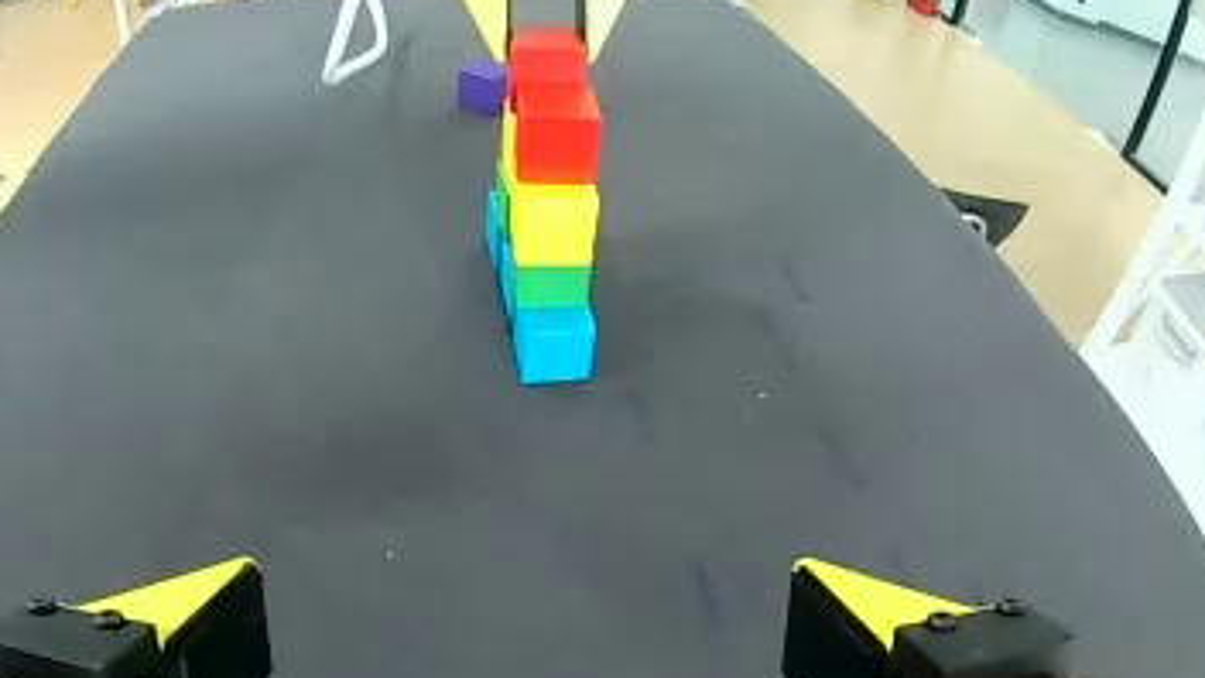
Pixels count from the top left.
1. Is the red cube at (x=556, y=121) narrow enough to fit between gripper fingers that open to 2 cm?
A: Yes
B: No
B
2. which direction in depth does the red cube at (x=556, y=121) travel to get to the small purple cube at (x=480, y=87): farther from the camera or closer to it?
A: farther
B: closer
A
